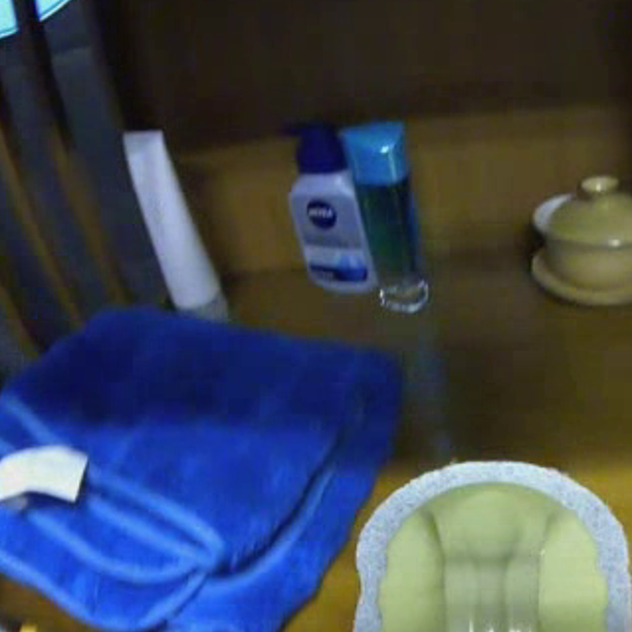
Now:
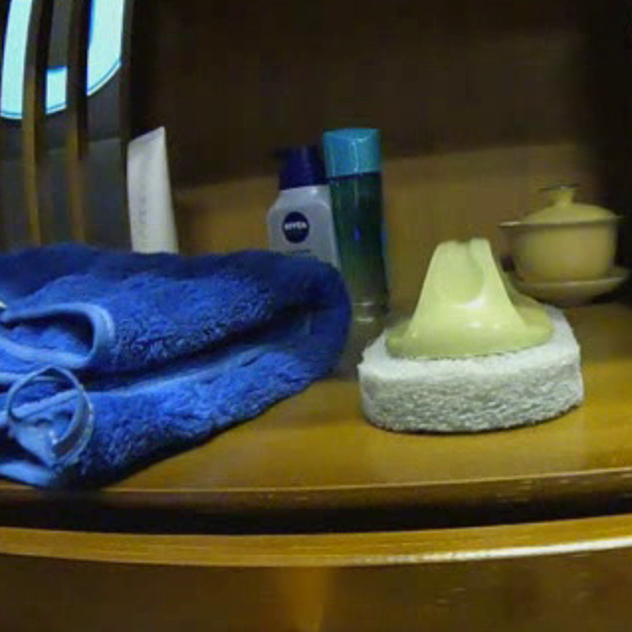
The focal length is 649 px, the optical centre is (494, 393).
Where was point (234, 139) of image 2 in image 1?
[240, 107]
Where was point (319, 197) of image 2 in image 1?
[344, 187]
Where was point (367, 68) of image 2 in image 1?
[380, 16]
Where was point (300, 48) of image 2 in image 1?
out of view
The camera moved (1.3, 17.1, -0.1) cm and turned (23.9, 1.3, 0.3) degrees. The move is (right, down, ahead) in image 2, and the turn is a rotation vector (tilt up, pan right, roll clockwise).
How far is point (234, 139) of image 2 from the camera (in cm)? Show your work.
Same point in image 1: (240, 107)
Lens distortion: too large to triangulate
Depth by eye ~ 45.2 cm
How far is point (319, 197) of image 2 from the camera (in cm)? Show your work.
Same point in image 1: (344, 187)
Lens distortion: too large to triangulate
Depth by eye ~ 40.9 cm
